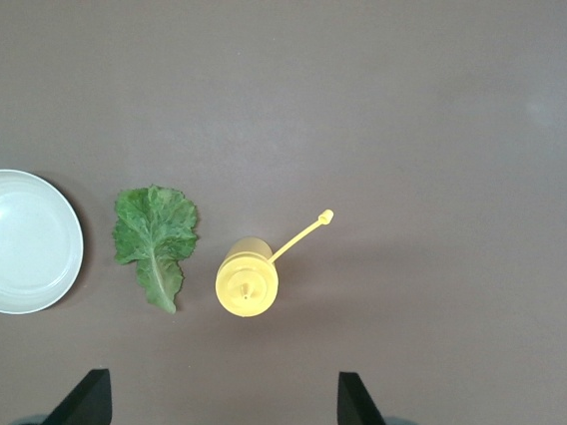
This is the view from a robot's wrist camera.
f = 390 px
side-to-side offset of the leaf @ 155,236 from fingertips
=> left 12.0 cm
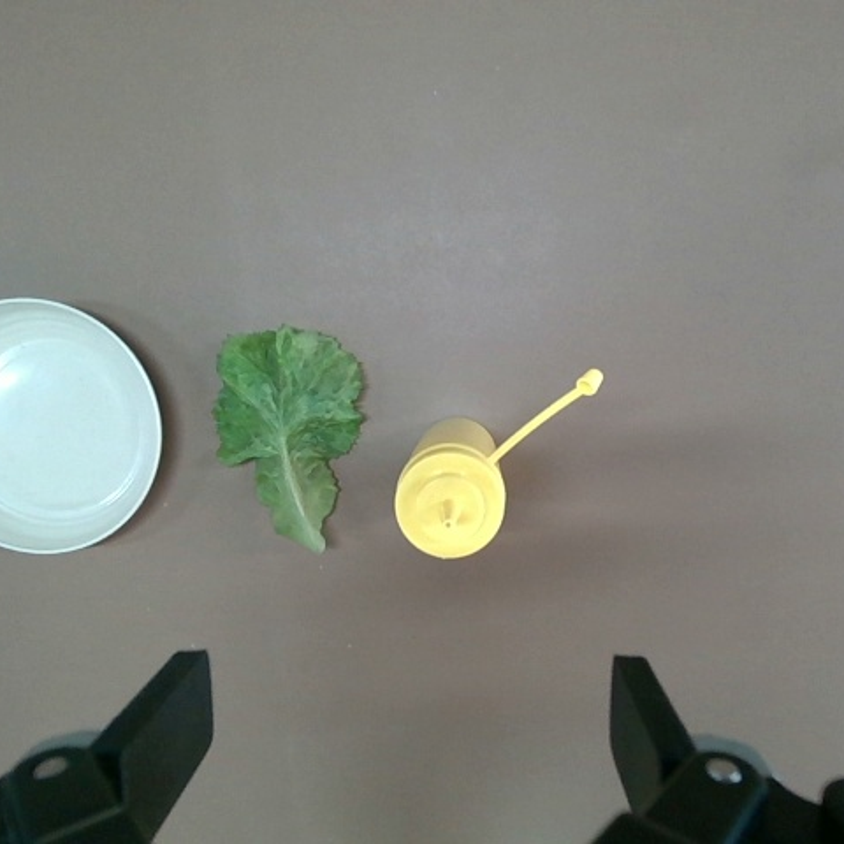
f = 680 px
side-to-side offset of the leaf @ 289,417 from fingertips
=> left 11.9 cm
